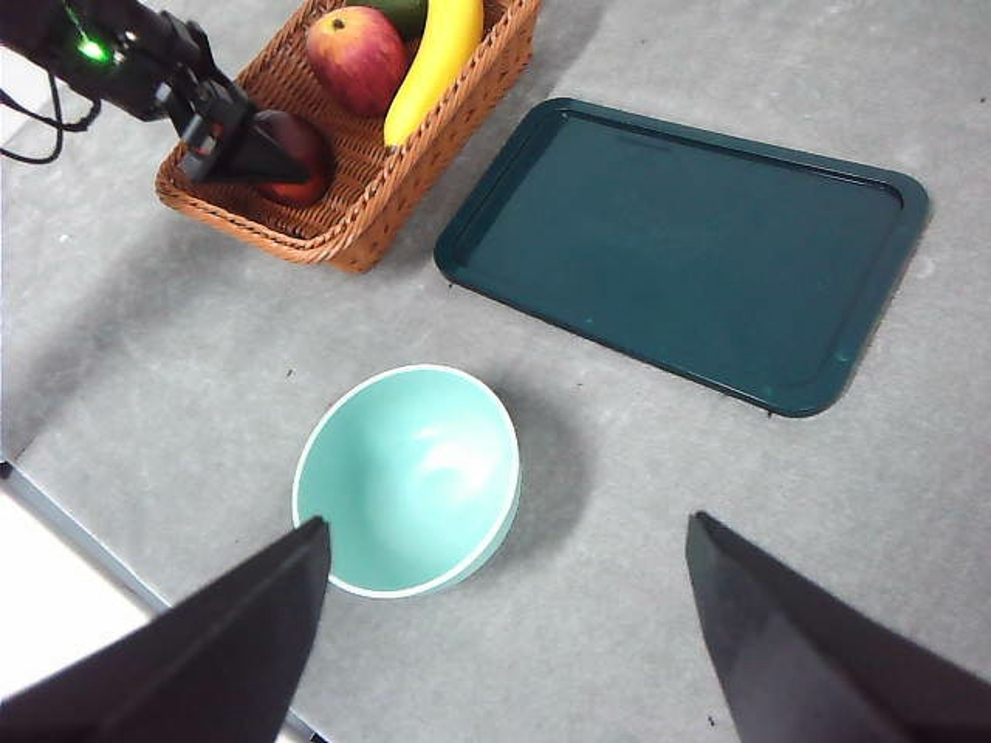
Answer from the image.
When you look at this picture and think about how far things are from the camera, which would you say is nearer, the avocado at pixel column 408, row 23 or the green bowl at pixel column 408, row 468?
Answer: green bowl
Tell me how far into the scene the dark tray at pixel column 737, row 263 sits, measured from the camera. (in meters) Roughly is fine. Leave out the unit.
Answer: 0.41
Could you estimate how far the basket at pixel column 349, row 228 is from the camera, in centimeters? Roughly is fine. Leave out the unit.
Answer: 42
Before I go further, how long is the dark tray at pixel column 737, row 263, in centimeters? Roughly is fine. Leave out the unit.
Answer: 27
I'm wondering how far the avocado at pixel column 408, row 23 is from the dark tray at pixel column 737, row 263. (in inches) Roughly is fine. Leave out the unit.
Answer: 13
